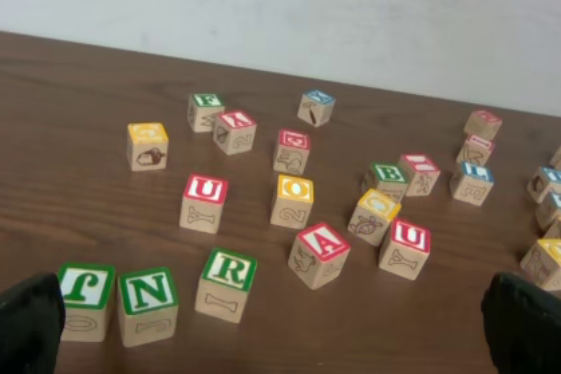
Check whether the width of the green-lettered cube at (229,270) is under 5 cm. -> Yes
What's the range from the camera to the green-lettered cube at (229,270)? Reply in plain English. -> The camera sees the green-lettered cube at (229,270) at a depth of 271 mm.
